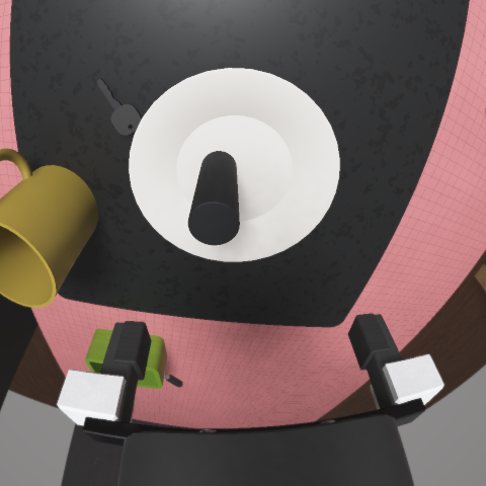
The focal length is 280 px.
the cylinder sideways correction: Left by 0.016 metres.
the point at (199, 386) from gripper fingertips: 0.424 metres.
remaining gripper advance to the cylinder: 0.060 metres.
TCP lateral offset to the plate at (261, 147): Right by 0.018 metres.
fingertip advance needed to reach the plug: 0.160 metres.
